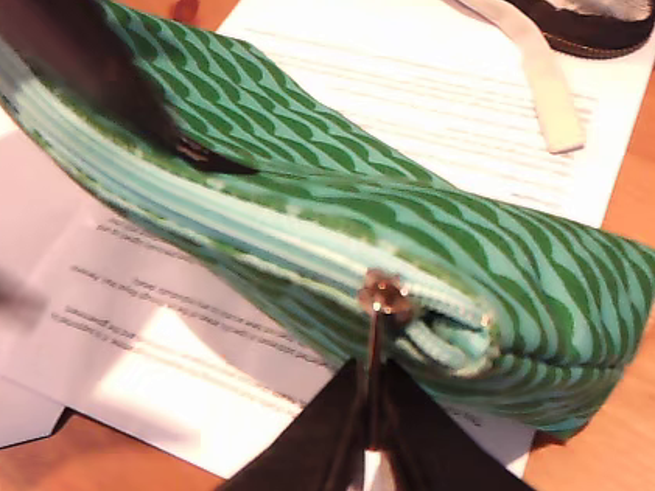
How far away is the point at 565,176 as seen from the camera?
0.278 m

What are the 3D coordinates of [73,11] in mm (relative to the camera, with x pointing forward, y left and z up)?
(139, 49, 46)

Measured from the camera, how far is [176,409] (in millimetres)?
256

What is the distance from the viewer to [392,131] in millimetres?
307

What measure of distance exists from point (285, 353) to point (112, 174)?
0.442 feet

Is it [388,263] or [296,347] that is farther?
[296,347]

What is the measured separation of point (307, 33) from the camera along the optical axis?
35.1 cm

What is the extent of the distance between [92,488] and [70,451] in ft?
0.057

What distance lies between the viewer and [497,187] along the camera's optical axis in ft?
0.922

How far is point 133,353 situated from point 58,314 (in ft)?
0.128

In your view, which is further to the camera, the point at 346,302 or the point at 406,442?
the point at 346,302

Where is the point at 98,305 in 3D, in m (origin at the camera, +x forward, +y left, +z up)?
(0.286, 0.091, -0.024)

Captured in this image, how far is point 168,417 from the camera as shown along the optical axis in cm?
25.4

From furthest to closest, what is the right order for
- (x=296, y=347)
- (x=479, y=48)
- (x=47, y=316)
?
(x=479, y=48)
(x=47, y=316)
(x=296, y=347)

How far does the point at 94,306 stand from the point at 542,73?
214 millimetres

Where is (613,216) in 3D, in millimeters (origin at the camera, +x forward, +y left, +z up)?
(264, -109, 11)

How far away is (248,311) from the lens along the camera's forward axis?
272 mm

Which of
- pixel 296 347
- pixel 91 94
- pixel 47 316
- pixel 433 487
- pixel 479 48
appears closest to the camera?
pixel 433 487

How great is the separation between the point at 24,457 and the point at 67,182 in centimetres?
12.5

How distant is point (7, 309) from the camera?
293 mm

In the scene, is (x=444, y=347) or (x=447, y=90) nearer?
(x=444, y=347)

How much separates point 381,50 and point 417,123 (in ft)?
0.166

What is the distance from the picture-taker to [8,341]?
285 millimetres
